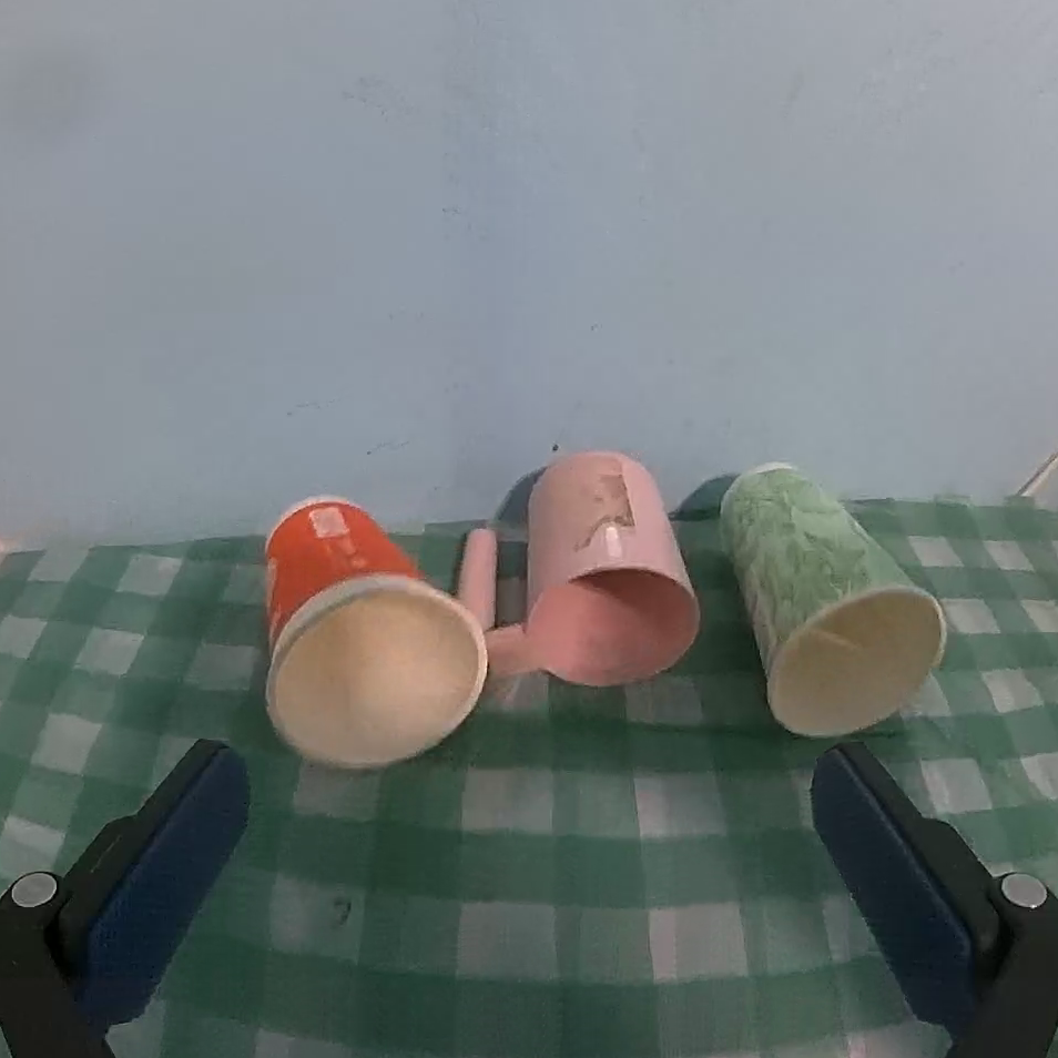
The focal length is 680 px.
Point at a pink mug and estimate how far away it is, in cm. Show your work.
Location: (644, 627)
Endpoints: (585, 685), (617, 454)
Apparent span = √((617 - 585)² + (685 - 454)²) = 233 px
True span ≈ 11.0 cm
Distance = focal length · true span / apparent span = 680 · 11.0 / 233 = 32.1 cm
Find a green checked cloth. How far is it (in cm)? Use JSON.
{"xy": [546, 977], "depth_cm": 20.4}
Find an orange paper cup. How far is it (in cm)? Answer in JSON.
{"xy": [379, 661], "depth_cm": 29.6}
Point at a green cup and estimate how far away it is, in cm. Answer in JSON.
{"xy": [848, 637], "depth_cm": 31.5}
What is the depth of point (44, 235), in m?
0.25
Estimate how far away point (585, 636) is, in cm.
31.4
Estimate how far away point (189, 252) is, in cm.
27.7
